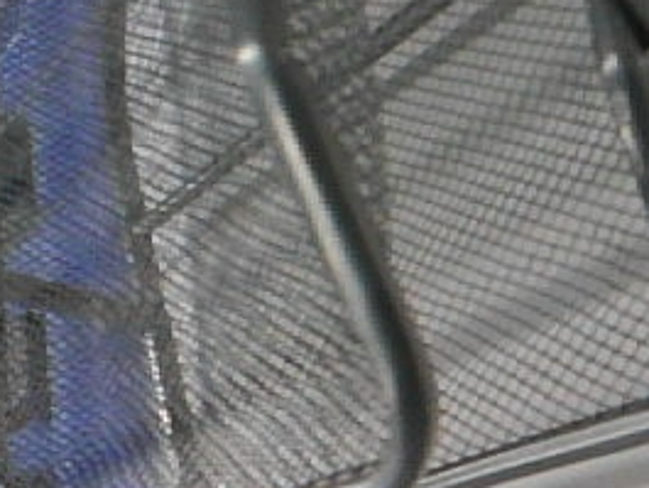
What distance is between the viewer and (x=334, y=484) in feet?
0.537

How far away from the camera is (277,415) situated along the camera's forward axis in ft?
0.639

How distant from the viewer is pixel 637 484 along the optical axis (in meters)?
0.250

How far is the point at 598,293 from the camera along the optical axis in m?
0.262

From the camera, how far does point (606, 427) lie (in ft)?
0.649

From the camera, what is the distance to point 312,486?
0.170 m

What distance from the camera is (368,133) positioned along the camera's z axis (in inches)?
5.60

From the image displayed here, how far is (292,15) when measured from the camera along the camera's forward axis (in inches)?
5.21

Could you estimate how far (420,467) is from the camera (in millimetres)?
140
